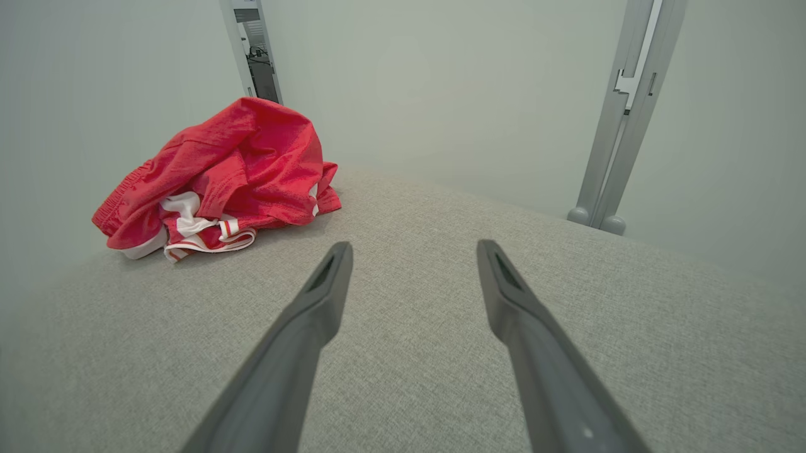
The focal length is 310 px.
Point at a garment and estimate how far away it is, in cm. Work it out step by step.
Pixel: (220, 173)
Edges: (117, 250), (318, 137)
Size in pixels = √((318 − 117)² + (250 − 137)²) = 231 px
Real size ≈ 24.1 cm
Depth = focal length × real size / size in pixels = 310 × 24.1 / 231 = 32.3 cm
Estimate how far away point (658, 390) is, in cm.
18.4
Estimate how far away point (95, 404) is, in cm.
21.0
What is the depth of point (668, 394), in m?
0.181
